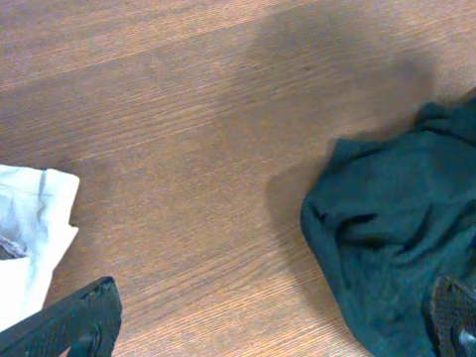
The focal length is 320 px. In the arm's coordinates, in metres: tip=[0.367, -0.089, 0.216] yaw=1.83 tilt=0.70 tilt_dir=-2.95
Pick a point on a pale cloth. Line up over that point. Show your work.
Pale cloth: at (10, 228)
Where the gripper would land: (263, 270)
Error right in the image ≈ -0.220 m
Error up in the image ≈ 0.032 m
Image right, in the arm's axes = (cos(yaw), sin(yaw)) = (cos(1.83), sin(1.83)) = (-0.256, 0.967)
Image up, in the arm's axes = (-sin(yaw), cos(yaw)) = (-0.967, -0.256)
Move = error right × image right + error up × image up = -0.220 × (-0.256, 0.967) + 0.032 × (-0.967, -0.256) = (0.025, -0.221) m
New position = tip + move = (0.367, -0.089) + (0.025, -0.221) = (0.392, -0.310) m
Length of the move = √(0.025² + (-0.221)²) = 0.222 m
Lined up before the move (within 0.02 m)? 0.222 ≥ 0.02, so no
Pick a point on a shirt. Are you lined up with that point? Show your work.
Shirt: at (436, 207)
Where the gripper would land: (263, 270)
Error right in the image ≈ 0.182 m
Error up in the image ≈ 0.066 m
Image right, in the arm's axes = (cos(yaw), sin(yaw)) = (cos(1.83), sin(1.83)) = (-0.256, 0.967)
Image up, in the arm's axes = (-sin(yaw), cos(yaw)) = (-0.967, -0.256)
Move = error right × image right + error up × image up = 0.182 × (-0.256, 0.967) + 0.066 × (-0.967, -0.256) = (-0.110, 0.159) m
New position = tip + move = (0.367, -0.089) + (-0.110, 0.159) = (0.257, 0.070) m
Length of the move = √((-0.110)² + 0.159²) = 0.193 m
Lined up (within 0.02 m)? 0.193 ≥ 0.02, so no
